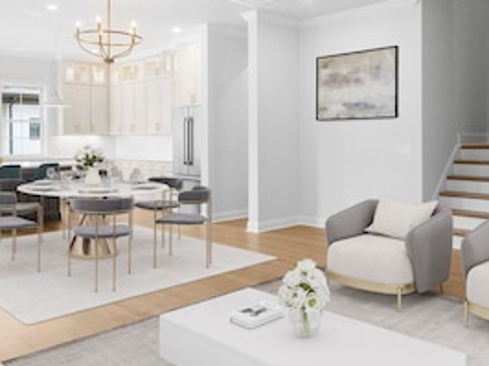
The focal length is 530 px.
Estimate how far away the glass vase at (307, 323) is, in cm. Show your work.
Endpoints: (288, 318), (322, 318)
Physical size ~ 16.7 cm
Size in pixels = 322 - 288 = 34 px
Depth = focal length * physical size / size in pixels = 530 * 16.7 / 34 = 260.3 cm
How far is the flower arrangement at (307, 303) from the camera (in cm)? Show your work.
Endpoints: (304, 259), (304, 338)
Physical size ~ 37.6 cm
Size in pixels = 338 - 259 = 79 px
Depth = focal length * physical size / size in pixels = 530 * 37.6 / 79 = 252.3 cm
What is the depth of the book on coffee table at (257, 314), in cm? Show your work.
Endpoints: (231, 322), (282, 308)
Physical size ~ 27.5 cm
Size in pixels = sqrt((282 - 231)**2 + (322 - 308)**2) = 53 px
Depth = focal length * physical size / size in pixels = 530 * 27.5 / 53 = 275.0 cm
